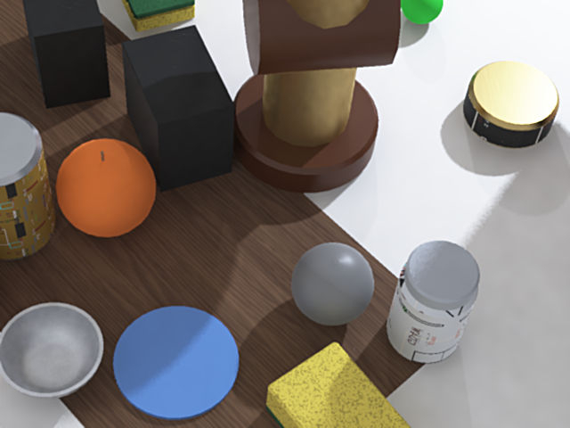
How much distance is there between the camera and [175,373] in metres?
0.875

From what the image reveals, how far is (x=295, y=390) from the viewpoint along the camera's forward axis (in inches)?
32.93

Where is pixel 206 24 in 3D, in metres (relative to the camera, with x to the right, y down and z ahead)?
(-0.078, -0.187, 1.101)

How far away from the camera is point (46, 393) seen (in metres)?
0.833

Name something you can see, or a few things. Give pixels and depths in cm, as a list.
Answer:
- ball (332, 283): 86.4 cm
- bowl (50, 350): 88.0 cm

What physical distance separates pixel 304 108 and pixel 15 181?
0.246 metres

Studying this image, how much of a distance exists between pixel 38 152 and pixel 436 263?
1.040ft

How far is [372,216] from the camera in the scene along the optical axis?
980mm

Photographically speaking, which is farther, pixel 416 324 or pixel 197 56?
pixel 197 56

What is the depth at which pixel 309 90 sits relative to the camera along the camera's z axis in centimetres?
91.5

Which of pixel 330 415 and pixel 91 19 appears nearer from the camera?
pixel 330 415

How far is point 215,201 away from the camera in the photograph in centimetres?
97.8

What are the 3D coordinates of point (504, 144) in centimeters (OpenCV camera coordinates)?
(20.2, -6.4, 102.6)

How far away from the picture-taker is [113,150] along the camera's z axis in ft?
2.984

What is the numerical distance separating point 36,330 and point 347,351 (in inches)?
9.81

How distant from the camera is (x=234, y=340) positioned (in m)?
0.900

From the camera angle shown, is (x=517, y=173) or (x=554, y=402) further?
(x=517, y=173)

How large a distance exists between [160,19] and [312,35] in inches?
11.06
